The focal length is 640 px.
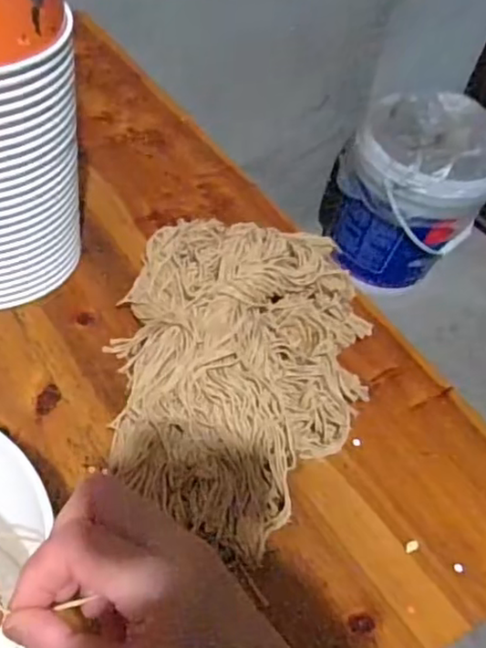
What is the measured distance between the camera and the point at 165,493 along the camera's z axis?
406 millimetres

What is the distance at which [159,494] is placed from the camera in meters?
0.405

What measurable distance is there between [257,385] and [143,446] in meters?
0.092

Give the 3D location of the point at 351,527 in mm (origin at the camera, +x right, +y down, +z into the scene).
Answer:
(74, 143, 445)

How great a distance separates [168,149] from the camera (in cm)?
68.8

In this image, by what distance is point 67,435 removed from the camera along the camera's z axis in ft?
1.485

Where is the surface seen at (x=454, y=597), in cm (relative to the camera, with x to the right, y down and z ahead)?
(13.6, 18.0, 42.3)

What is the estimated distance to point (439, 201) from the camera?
1.365 m

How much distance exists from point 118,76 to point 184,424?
52.9cm

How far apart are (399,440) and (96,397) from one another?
23.3 centimetres

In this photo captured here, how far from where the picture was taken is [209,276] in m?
0.504

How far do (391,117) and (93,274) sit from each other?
3.326 feet

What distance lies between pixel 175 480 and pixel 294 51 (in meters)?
1.156

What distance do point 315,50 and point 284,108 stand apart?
0.123 metres

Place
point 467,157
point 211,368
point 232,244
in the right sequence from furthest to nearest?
point 467,157, point 232,244, point 211,368

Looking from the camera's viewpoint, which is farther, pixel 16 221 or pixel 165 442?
pixel 16 221

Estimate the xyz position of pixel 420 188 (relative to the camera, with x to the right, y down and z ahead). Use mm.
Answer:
(344, -262, 1338)

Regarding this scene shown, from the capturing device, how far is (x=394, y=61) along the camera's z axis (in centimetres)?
136.9

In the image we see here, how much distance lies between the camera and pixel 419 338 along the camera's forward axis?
1764 mm

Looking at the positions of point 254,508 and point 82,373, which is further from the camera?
point 82,373

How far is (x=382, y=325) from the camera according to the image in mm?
573

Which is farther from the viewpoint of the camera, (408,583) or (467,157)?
(467,157)

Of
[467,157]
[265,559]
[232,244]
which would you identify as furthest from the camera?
[467,157]
